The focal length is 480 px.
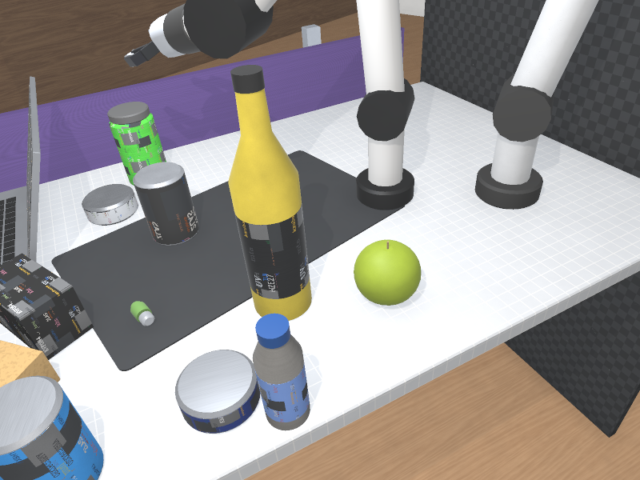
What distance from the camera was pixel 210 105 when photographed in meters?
1.13

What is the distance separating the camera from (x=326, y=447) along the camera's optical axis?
3.582 feet

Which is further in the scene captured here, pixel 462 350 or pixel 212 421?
pixel 462 350

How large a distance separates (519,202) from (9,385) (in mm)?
696

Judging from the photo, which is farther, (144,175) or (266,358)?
(144,175)

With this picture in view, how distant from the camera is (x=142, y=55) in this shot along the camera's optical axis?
68.2 cm

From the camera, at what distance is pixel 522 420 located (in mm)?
1113

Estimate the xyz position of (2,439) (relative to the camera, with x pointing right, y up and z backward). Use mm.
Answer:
(-249, -156, -372)

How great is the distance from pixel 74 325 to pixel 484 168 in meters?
0.66

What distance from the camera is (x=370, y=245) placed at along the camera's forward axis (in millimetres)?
597

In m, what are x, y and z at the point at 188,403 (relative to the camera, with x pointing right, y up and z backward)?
(-0.131, -0.163, -0.474)

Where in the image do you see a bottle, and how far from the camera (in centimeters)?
[281, 374], 42.7 centimeters

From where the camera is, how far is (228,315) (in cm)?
61.5

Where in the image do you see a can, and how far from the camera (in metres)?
[218, 391], 0.483 metres

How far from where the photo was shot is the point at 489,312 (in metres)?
0.59

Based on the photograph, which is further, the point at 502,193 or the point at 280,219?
the point at 502,193

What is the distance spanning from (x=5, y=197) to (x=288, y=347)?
2.399ft

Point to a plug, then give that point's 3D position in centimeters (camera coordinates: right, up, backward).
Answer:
[142,313], at (-22.4, -9.2, -60.0)

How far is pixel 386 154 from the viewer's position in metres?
0.73

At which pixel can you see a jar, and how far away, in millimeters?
[135,137], 826 millimeters

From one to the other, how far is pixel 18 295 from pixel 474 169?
730 mm
